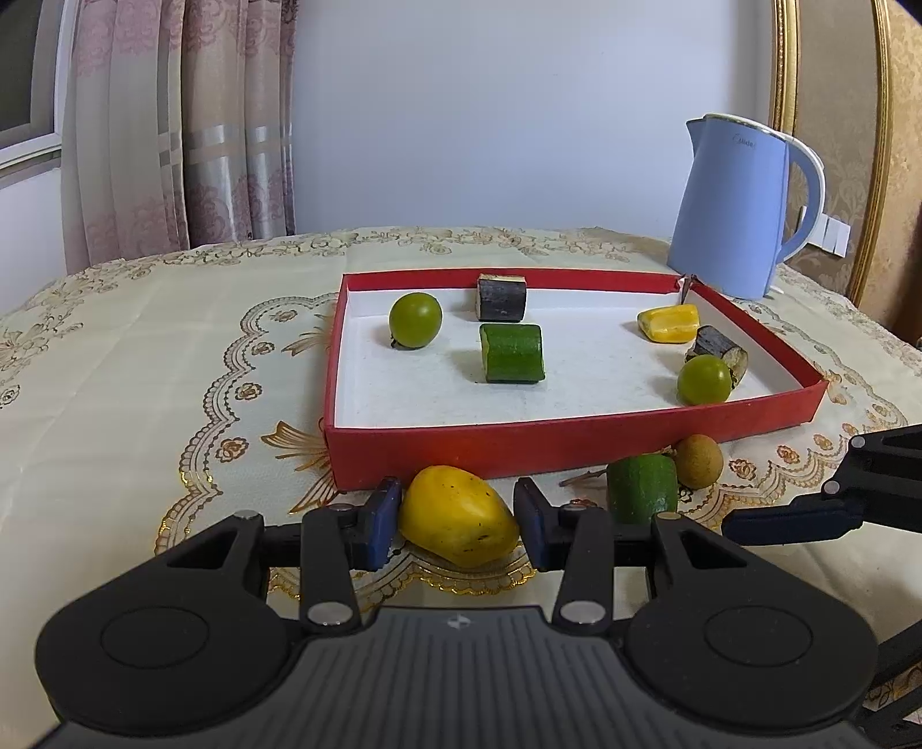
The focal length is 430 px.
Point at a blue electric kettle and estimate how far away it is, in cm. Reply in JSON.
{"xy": [744, 207], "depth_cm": 41.0}
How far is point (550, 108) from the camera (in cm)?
90.2
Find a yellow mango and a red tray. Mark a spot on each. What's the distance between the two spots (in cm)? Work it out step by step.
Yellow mango: at (456, 516), depth ≈ 13.4 cm
Red tray: at (565, 441), depth ≈ 17.7 cm
Difference across the image ≈ 4.9 cm
Depth difference = 17.7 − 13.4 = 4.3 cm
Distance = √(difference across the image² + depth difference²) = √(4.9² + 4.3²) = 6.5 cm
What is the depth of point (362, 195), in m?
1.12
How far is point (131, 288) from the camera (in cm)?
35.9
